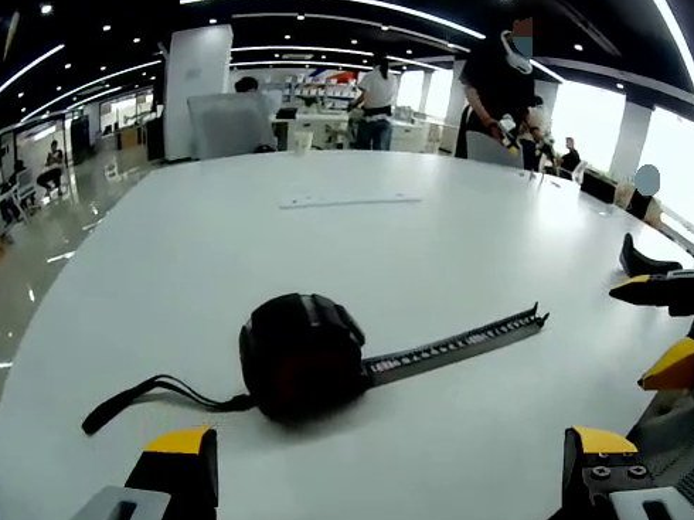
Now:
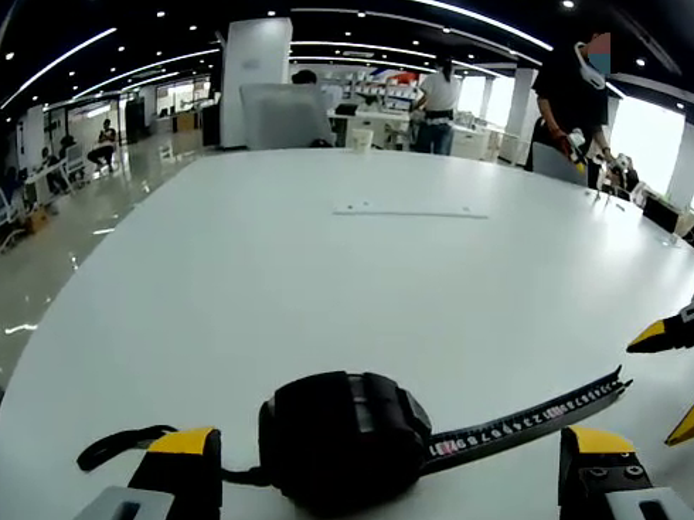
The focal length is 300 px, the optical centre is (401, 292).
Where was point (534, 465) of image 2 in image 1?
[463, 380]
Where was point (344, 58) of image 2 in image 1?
[284, 62]
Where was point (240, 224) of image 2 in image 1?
[201, 224]
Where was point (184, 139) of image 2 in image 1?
[129, 155]
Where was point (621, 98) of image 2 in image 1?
[560, 83]
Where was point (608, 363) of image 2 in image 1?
[528, 306]
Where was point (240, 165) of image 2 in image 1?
[191, 174]
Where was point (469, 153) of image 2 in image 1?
[409, 147]
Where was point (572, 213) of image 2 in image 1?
[508, 192]
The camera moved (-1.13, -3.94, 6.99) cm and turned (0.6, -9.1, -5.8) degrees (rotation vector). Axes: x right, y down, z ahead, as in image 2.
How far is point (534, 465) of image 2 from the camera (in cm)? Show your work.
In image 1: (463, 380)
Lens distortion: too large to triangulate
Depth: about 18.3 cm
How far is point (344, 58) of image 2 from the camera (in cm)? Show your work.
In image 1: (284, 62)
Lens distortion: too large to triangulate
Depth: about 491.6 cm
